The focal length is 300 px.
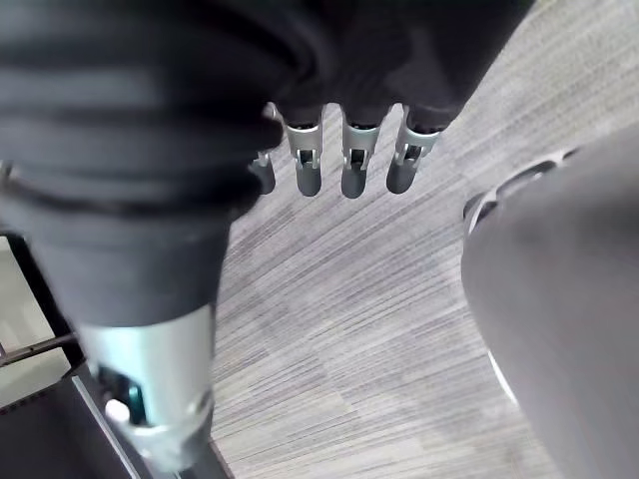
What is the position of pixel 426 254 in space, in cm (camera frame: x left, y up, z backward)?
(-21.9, -0.8, -56.9)

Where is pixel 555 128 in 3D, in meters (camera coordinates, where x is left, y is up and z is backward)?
(-0.374, 0.187, -0.458)

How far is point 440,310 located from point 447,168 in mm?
267

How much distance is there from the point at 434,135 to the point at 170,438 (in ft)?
0.435

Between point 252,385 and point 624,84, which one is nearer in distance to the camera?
point 624,84

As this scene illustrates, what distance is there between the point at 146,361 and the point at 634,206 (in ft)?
0.630

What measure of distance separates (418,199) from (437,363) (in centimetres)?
32.7

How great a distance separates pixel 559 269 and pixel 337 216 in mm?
482

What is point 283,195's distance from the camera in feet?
2.182

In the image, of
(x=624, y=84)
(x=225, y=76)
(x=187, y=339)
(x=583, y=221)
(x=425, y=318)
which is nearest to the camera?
(x=225, y=76)

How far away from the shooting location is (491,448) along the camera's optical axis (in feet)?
1.888

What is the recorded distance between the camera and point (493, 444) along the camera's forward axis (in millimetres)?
574

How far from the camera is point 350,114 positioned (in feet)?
0.306

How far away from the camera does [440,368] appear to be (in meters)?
0.597

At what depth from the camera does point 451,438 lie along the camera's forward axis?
60.4 centimetres

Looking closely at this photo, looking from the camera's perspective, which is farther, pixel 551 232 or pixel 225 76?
pixel 551 232

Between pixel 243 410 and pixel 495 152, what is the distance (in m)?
0.825

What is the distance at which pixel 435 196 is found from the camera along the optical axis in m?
0.545

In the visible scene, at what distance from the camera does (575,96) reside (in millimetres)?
439

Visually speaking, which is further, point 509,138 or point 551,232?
point 509,138

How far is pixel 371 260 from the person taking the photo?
2.016 ft

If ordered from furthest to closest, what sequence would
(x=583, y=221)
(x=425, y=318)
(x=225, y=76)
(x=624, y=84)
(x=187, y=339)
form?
(x=425, y=318)
(x=624, y=84)
(x=583, y=221)
(x=187, y=339)
(x=225, y=76)

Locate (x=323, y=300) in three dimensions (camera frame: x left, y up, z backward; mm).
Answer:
(-29, -112, -676)
